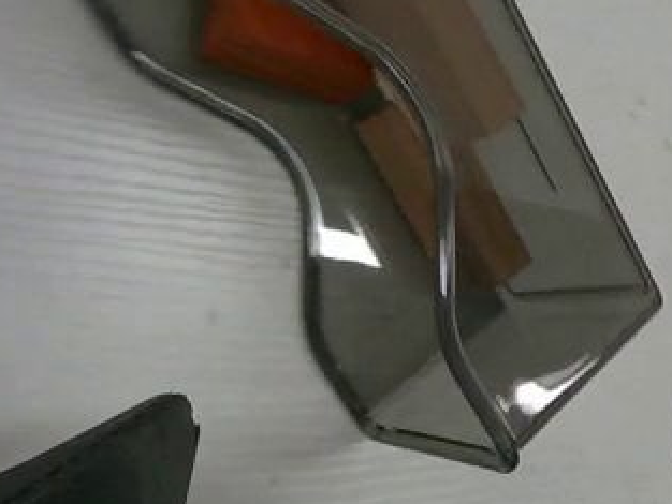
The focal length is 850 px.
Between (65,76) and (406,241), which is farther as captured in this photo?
(406,241)

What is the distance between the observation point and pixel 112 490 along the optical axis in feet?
0.39

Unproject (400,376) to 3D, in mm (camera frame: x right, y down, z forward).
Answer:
(20, 38, 259)

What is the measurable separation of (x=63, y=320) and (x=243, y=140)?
0.223 feet

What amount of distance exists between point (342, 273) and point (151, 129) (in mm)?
66

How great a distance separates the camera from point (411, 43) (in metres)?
0.21

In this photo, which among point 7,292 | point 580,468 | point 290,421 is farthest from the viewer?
point 580,468

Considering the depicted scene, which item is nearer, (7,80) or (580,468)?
(7,80)

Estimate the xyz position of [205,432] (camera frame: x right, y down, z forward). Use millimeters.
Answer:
(-35, 50, 239)

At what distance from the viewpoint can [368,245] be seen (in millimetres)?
257

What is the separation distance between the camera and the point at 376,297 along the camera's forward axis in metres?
0.26

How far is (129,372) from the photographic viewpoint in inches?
9.17

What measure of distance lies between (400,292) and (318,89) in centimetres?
6.5

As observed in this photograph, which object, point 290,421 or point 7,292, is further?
point 290,421

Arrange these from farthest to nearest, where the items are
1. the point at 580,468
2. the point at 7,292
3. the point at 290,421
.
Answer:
1. the point at 580,468
2. the point at 290,421
3. the point at 7,292

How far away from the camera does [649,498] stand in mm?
290

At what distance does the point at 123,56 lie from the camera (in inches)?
9.31

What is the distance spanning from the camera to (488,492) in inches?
10.53

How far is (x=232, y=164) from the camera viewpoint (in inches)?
9.65

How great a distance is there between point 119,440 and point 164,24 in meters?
0.15

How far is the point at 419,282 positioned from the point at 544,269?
0.04m

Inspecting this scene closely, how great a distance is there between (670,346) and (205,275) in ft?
0.55

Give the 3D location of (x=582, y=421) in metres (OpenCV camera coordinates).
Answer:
(0.085, 0.058, 0.281)
